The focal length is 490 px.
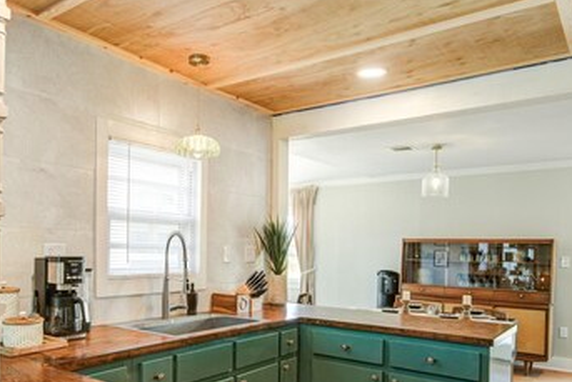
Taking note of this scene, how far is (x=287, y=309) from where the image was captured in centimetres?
331

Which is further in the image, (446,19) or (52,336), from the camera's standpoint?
(446,19)

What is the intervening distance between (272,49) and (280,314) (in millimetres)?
1534

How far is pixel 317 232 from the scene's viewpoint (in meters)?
7.90

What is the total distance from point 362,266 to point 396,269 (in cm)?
48

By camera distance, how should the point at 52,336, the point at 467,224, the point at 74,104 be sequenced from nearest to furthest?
the point at 52,336, the point at 74,104, the point at 467,224

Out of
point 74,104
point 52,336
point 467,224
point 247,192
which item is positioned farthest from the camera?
point 467,224

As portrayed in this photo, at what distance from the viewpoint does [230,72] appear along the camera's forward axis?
121 inches

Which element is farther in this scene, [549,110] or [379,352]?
[549,110]

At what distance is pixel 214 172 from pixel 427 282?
4.30m

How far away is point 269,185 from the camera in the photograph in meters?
3.90

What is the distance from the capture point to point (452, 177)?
6.88 m

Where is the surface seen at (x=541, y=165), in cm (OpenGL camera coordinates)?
(294, 24, -636)

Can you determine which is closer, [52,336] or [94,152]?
[52,336]

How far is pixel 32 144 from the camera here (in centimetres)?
219

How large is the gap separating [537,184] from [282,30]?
16.1 feet

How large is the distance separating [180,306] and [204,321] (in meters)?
0.20

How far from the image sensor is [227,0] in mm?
2234

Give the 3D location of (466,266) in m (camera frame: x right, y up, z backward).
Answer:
(2.21, -0.98, -6.48)

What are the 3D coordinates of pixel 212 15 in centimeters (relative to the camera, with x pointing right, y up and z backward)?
(-35, 79, -237)

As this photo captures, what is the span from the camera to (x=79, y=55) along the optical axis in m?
2.48

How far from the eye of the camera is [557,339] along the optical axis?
6.04 meters

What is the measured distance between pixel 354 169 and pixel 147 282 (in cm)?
441
